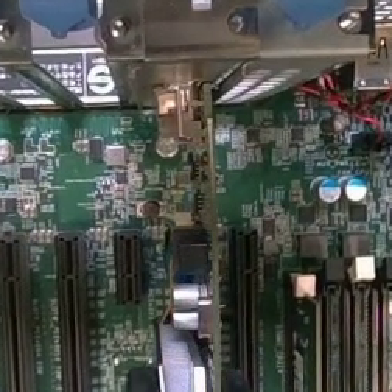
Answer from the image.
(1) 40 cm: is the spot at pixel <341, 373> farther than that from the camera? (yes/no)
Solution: no
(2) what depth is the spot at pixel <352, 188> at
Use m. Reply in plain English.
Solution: The camera sees the spot at pixel <352, 188> at a depth of 0.216 m.
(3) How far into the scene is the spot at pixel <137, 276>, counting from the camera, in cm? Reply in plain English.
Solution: The spot at pixel <137, 276> has a depth from the camera of 21.3 cm.
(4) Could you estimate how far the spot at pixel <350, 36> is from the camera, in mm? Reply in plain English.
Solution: Looking through the camera, the spot at pixel <350, 36> is about 111 mm away.
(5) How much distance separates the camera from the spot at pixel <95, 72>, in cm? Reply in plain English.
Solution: Looking through the camera, the spot at pixel <95, 72> is about 13.6 cm away.
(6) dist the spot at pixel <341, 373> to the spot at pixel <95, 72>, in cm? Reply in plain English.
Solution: The straight-line distance between the spot at pixel <341, 373> and the spot at pixel <95, 72> is 15.0 cm.
